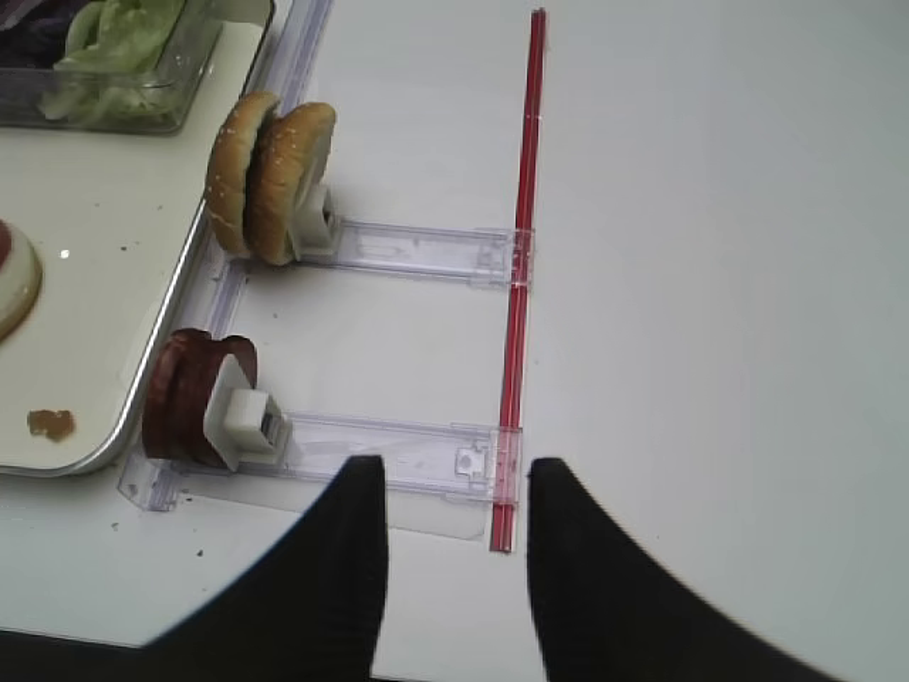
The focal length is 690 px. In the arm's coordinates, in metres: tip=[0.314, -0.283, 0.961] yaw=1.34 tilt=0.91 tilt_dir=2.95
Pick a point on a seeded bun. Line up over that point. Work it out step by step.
Seeded bun: pixel (250, 117)
Going straight down, the gripper lands at: (475, 646)
Error right in the picture ~ -0.105 m
Error up in the picture ~ 0.222 m
Picture right, in the arm's axes = (cos(yaw), sin(yaw)) = (cos(1.34), sin(1.34)) = (0.229, 0.973)
Picture up, in the arm's axes = (-sin(yaw), cos(yaw)) = (-0.973, 0.229)
Move = error right * picture right + error up * picture up = -0.105 * (0.229, 0.973) + 0.222 * (-0.973, 0.229) = (-0.240, -0.051) m
Target = tip + move = (0.314, -0.283) + (-0.240, -0.051) = (0.074, -0.334) m
Length of the move = sqrt((-0.240)**2 + (-0.051)**2) = 0.245 m
Lined up before the move (within 0.02 m)? 0.245 >= 0.02, so no
